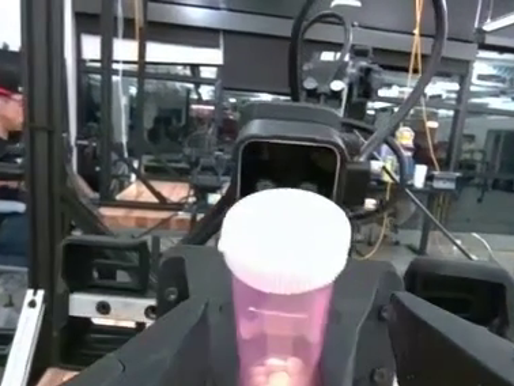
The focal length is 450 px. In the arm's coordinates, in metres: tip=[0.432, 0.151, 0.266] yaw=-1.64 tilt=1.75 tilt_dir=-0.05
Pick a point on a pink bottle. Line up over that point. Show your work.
Pink bottle: at (286, 231)
Going straight down, the gripper lands at: (305, 357)
Error right in the image ≈ -0.009 m
Error up in the image ≈ -0.019 m (measured parallel to the ground, though from here the point appears above the landing spot)
Image right, in the arm's axes = (cos(yaw), sin(yaw)) = (cos(-1.64), sin(-1.64)) = (-0.069, -0.998)
Image up, in the arm's axes = (-sin(yaw), cos(yaw)) = (0.998, -0.069)
Move = error right * image right + error up * image up = -0.009 * (-0.069, -0.998) + (-0.019) * (0.998, -0.069) = (-0.018, 0.010) m
Goal = tip + move = (0.432, 0.151) + (-0.018, 0.010) = (0.414, 0.161) m
Distance to move = sqrt((-0.018)^2 + 0.010^2) = 0.021 m
Already lined up (within 0.02 m)? 0.021 >= 0.02, so no
